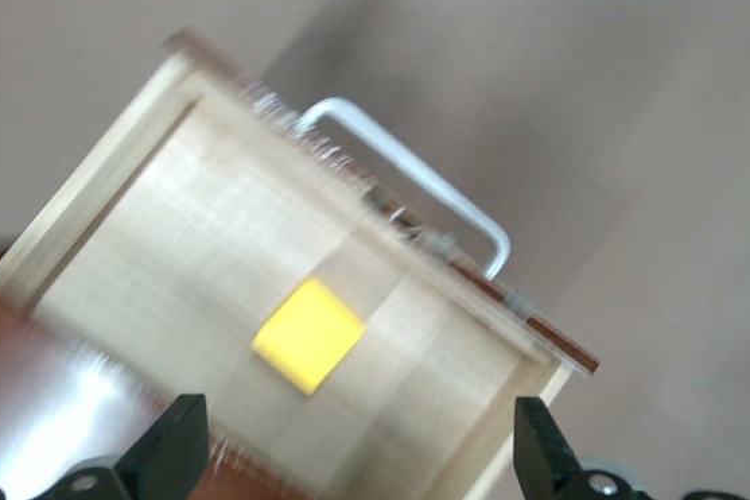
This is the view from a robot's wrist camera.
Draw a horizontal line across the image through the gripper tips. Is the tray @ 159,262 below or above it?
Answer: In the image, the tray @ 159,262 is above the gripper tips.
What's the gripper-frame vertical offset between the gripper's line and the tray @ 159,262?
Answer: A correction of 2.6 cm up.
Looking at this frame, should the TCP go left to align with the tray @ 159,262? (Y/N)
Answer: Y
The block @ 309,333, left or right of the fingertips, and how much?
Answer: Probably 4.2 cm to the left.
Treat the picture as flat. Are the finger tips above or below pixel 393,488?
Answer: In the picture, the finger tips are above pixel 393,488.
